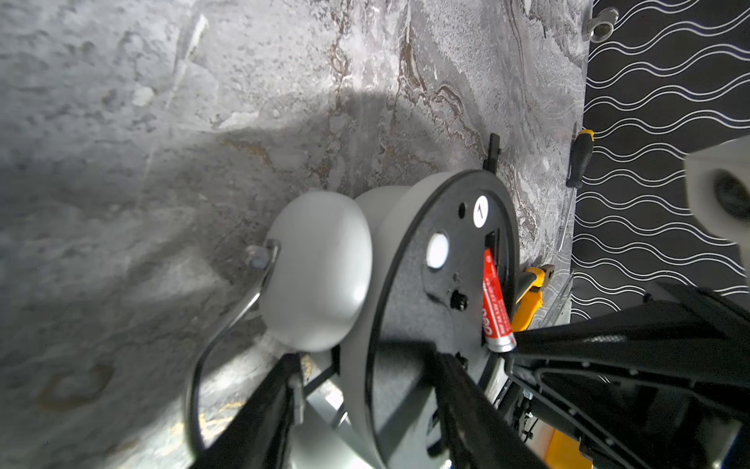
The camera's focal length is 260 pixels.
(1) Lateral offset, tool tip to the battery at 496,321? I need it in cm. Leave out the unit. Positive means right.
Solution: 6.4
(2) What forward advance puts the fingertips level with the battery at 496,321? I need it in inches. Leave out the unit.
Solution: 1.3
